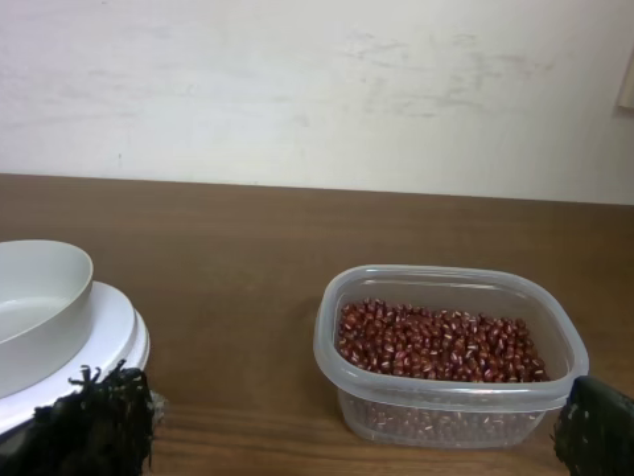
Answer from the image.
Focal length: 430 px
the bowl seen at (17, 283) left or right of hand:
left
the bowl seen at (17, 283) distance along gripper axis (m):
0.190
